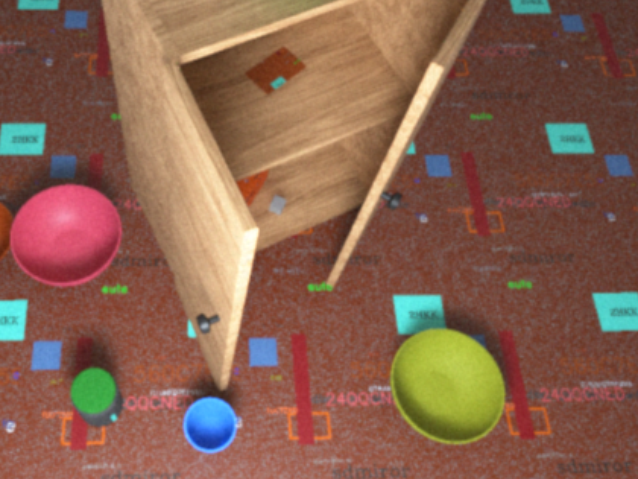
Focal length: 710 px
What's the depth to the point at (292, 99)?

Its depth is about 109 centimeters.

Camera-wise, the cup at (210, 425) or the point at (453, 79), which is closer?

I'd say the cup at (210, 425).

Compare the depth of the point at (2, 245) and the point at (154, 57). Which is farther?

I'd go with the point at (2, 245).

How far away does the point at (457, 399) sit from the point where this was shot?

I'd estimate 127 centimeters.

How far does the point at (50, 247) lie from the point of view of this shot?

It's roughly 126 centimeters from the lens.

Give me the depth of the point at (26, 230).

It's about 123 centimeters away.

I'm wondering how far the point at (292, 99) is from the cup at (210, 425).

I get 55 centimeters.

